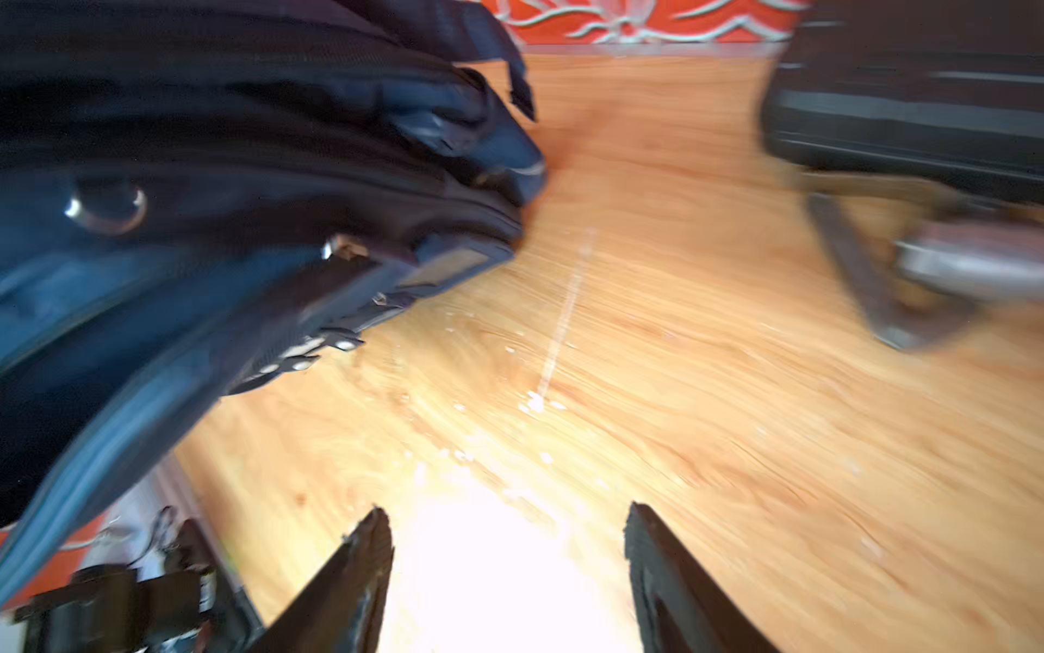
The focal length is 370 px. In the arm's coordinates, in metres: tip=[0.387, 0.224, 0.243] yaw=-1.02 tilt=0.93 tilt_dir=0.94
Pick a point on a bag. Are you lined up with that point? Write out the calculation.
Bag: pixel (262, 173)
Where the gripper would land if it went straight down: (639, 485)
Error right in the picture ≈ -0.102 m
Error up in the picture ≈ 0.124 m
Picture right, in the arm's axes = (cos(yaw), sin(yaw)) = (cos(-1.02), sin(-1.02)) = (0.523, -0.852)
Picture up, in the arm's axes = (-sin(yaw), cos(yaw)) = (0.852, 0.523)
Move = error right × picture right + error up × picture up = -0.102 × (0.523, -0.852) + 0.124 × (0.852, 0.523) = (0.052, 0.152) m
Target = tip + move = (0.387, 0.224) + (0.052, 0.152) = (0.439, 0.376) m
Distance to move = √(0.052² + 0.152²) = 0.161 m
Lined up (within 0.02 m)? 0.161 ≥ 0.02, so no
